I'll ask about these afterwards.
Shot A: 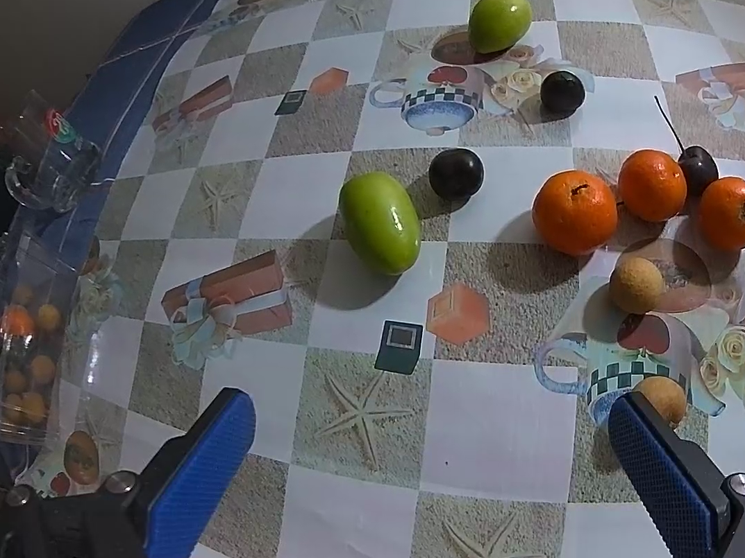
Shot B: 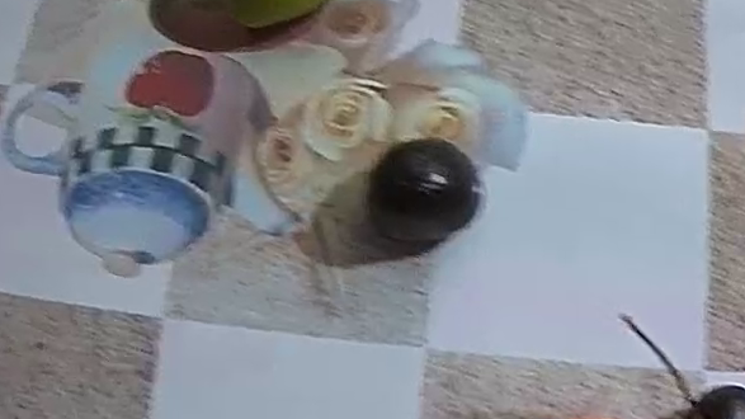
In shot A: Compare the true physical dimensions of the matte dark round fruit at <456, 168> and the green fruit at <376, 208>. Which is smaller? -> the matte dark round fruit
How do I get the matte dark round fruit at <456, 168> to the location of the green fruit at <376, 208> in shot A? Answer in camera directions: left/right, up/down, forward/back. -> 3.9 cm left, 2.3 cm down and 1.5 cm back
